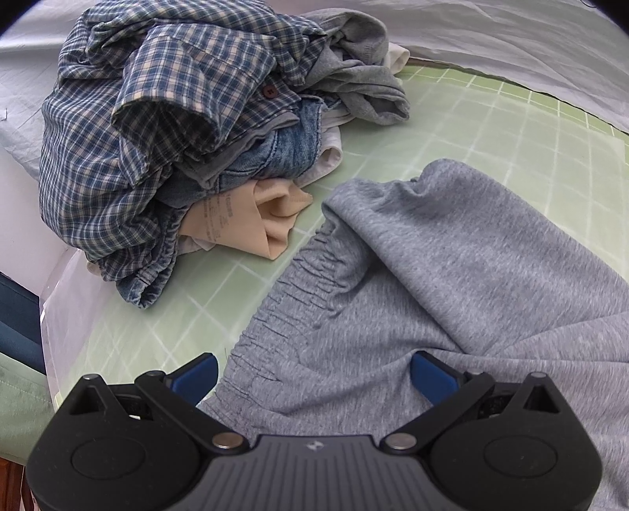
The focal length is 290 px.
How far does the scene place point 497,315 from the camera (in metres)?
0.13

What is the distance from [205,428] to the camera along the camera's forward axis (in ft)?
0.21

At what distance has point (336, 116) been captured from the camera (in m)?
0.25

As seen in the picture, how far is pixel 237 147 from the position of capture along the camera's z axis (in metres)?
0.19

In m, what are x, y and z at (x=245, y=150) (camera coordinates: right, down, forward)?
(-0.049, -0.097, 0.192)

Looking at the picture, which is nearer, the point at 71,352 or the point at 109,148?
the point at 109,148

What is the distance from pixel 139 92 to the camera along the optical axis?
0.10 meters

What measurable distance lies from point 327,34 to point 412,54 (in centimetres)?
21.0

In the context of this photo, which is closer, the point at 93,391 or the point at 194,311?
the point at 93,391

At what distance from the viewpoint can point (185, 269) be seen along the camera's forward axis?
0.25 m

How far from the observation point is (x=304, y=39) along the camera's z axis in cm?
17.0

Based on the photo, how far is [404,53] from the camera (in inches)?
10.56

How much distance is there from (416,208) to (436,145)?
0.12 metres

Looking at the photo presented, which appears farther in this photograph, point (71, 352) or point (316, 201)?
point (71, 352)

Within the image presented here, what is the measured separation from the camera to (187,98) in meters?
0.11

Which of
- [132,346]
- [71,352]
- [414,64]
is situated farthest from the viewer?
[414,64]

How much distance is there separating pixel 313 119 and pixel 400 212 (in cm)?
11.1

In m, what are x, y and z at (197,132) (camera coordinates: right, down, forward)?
(-0.072, -0.096, 0.156)

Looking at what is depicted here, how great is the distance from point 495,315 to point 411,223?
68mm

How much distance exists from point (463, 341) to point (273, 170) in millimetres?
168

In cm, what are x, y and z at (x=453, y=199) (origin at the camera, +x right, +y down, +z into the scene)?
(7.9, -4.9, 14.7)

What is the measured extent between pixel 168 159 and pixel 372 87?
0.18 m

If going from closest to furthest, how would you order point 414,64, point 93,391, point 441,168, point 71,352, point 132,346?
1. point 93,391
2. point 441,168
3. point 132,346
4. point 71,352
5. point 414,64
